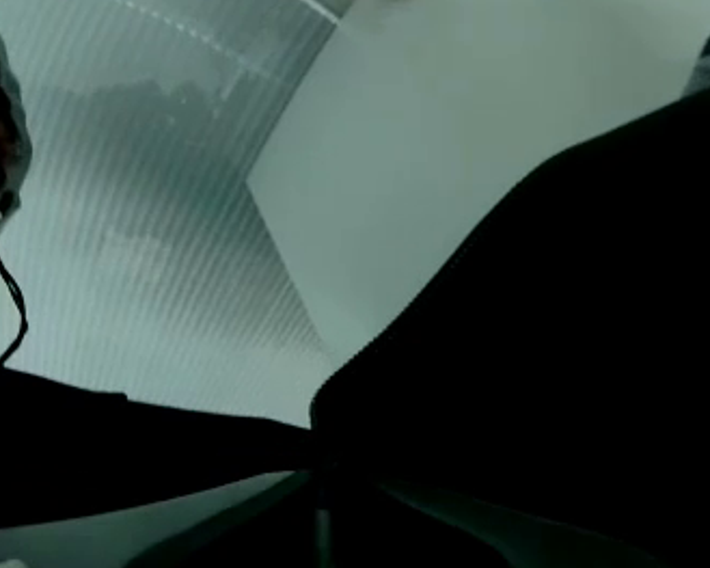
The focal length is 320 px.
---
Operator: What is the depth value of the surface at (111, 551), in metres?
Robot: 0.043 m
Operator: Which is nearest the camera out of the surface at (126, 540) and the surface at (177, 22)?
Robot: The surface at (126, 540)
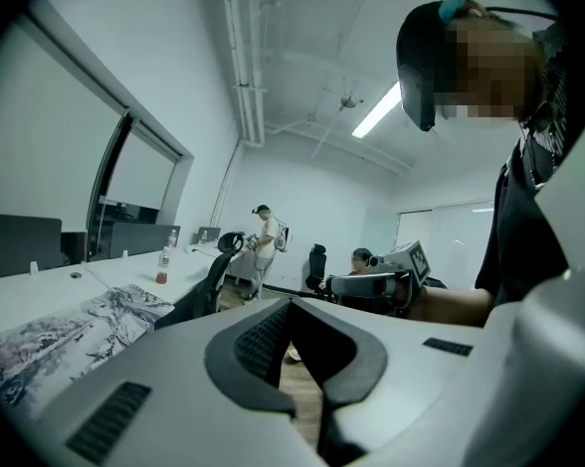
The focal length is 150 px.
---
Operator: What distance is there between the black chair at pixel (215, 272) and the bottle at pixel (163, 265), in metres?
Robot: 0.325 m
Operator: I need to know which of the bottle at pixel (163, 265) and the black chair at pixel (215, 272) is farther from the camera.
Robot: The black chair
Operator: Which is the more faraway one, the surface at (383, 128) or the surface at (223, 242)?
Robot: The surface at (383, 128)
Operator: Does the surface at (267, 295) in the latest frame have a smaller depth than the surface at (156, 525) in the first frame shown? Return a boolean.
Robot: False
